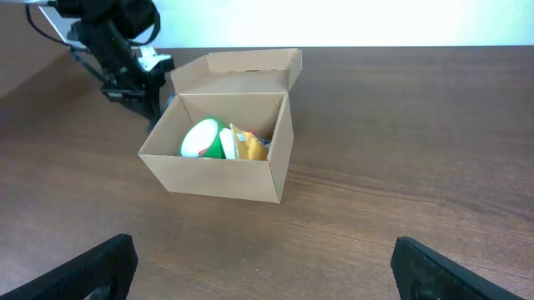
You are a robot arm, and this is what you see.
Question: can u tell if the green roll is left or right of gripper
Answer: left

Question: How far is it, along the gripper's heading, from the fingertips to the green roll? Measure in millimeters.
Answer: 300 millimeters

